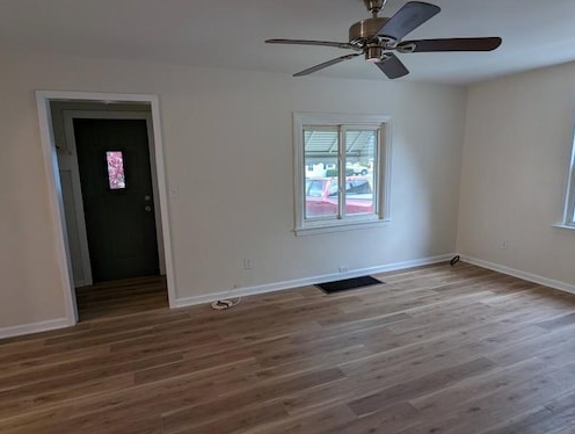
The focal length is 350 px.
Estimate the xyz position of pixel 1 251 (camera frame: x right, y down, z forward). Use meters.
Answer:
(-2.65, 0.32, 3.19)

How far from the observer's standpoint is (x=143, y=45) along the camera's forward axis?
3018mm

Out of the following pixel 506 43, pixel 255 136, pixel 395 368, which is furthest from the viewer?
pixel 255 136

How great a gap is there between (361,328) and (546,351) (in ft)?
4.88

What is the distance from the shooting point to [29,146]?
3.19 meters

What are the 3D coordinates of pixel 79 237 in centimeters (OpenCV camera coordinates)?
(-280, 28, 464)

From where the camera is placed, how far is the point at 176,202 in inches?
148

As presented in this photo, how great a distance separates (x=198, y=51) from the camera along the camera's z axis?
3198mm

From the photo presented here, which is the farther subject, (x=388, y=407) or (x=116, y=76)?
(x=116, y=76)

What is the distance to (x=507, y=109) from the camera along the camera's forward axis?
15.1 feet

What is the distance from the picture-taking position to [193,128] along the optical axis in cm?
374

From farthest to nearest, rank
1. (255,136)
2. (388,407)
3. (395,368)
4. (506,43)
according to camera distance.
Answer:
(255,136), (506,43), (395,368), (388,407)

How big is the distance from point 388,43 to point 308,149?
2.27 meters

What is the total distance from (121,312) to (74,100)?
7.23 ft

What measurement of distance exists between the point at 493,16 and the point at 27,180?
4083 millimetres

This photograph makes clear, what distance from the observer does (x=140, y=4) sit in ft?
7.35

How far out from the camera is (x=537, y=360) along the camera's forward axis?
2.69 metres

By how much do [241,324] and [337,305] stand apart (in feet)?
3.57

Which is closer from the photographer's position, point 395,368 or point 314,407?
point 314,407

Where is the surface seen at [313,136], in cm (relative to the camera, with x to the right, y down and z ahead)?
(32, -100, 442)

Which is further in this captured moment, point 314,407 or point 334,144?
point 334,144

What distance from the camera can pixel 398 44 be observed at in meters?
2.21

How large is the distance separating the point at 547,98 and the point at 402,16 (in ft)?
11.2
